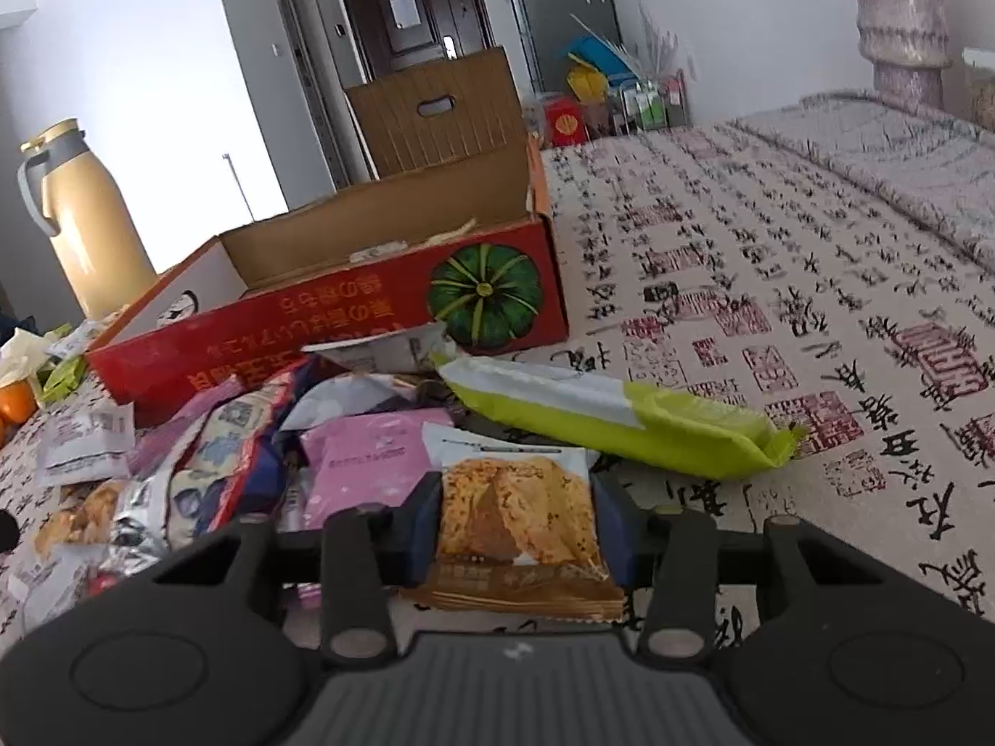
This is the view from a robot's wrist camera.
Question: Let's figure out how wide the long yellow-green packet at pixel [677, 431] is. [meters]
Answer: About 0.025 meters.

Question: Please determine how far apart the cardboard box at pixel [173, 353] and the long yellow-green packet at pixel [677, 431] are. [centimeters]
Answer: Best guess: 28.6 centimeters.

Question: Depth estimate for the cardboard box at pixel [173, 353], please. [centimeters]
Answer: Its depth is about 28.1 centimeters.

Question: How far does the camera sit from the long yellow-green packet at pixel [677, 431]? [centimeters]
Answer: 17.0 centimeters, roughly.

